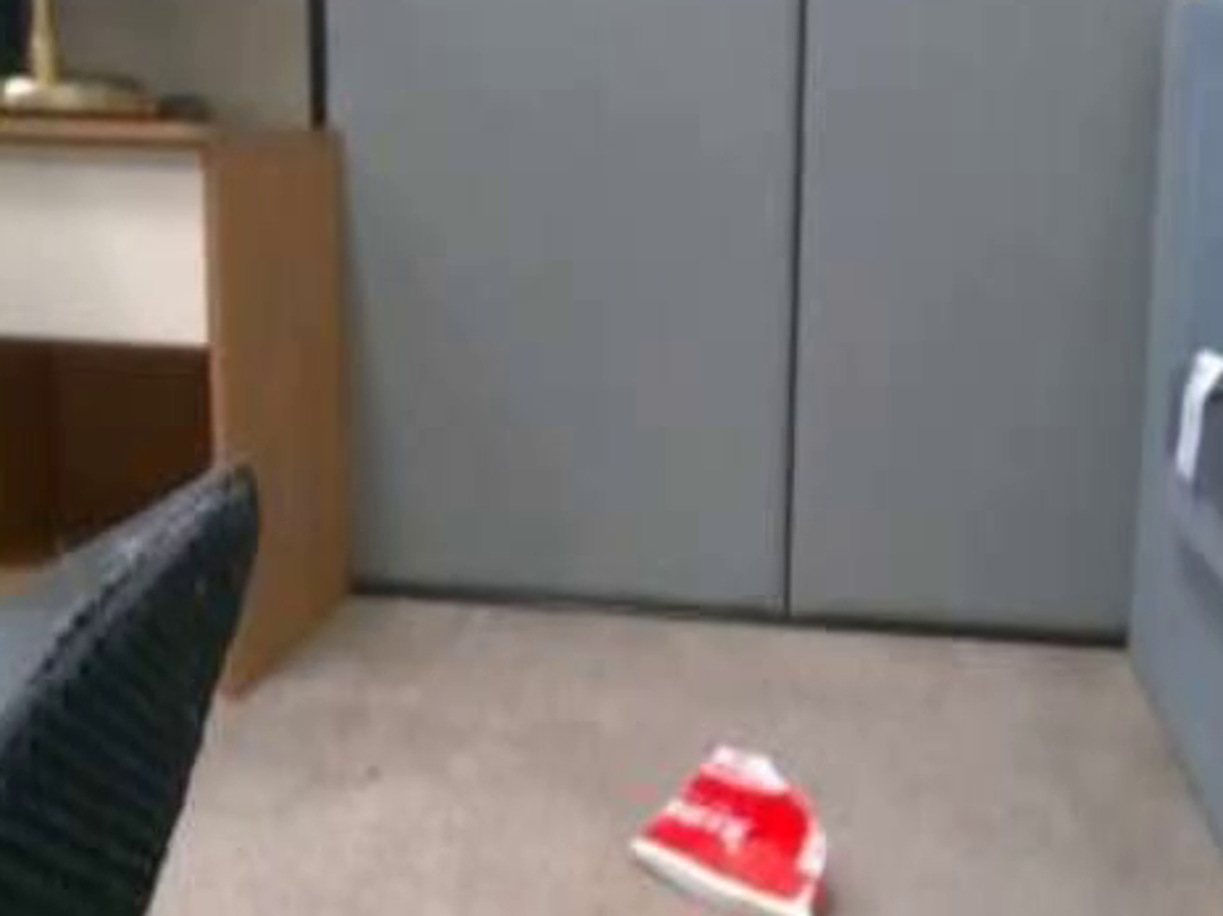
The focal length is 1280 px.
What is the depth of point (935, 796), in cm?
116.1
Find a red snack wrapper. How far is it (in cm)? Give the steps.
Location: (740, 846)
Edge pixels: (675, 798), (821, 871)
Span in pixels = √((821 − 675)² + (871 − 798)²) = 163 px
Actual span ≈ 13.1 cm
Depth = focal length × actual span ÷ span in pixels = 1280 × 13.1 ÷ 163 = 102.9 cm
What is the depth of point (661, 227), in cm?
150.3
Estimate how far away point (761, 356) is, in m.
1.52
